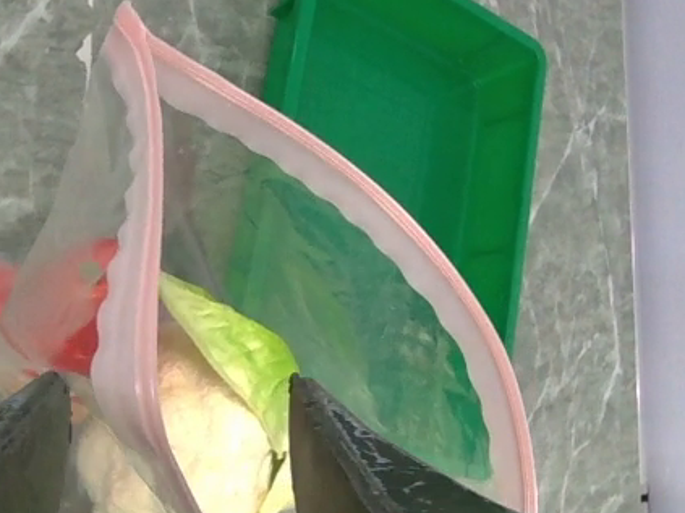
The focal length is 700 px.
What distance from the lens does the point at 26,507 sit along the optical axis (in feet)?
0.35

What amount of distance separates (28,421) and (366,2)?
0.54m

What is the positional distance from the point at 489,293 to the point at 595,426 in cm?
23.5

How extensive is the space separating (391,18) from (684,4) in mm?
421

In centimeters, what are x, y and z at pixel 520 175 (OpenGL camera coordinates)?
(14.2, 6.5, -62.1)

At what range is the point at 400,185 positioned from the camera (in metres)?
0.62

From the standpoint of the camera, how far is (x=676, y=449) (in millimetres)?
811

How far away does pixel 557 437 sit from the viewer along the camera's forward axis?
2.309 feet

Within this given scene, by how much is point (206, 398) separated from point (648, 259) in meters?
0.74

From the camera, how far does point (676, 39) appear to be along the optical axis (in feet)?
2.85

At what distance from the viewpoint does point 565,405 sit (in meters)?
0.72

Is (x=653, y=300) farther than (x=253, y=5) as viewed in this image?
Yes

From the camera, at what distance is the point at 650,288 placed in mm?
855

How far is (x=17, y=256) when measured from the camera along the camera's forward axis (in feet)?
1.34

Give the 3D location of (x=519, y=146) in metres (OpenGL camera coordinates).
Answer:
(0.143, 0.091, -0.631)

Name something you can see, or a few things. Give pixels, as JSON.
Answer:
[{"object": "pink zipper", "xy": [133, 227]}]

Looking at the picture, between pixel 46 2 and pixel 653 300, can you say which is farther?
pixel 653 300
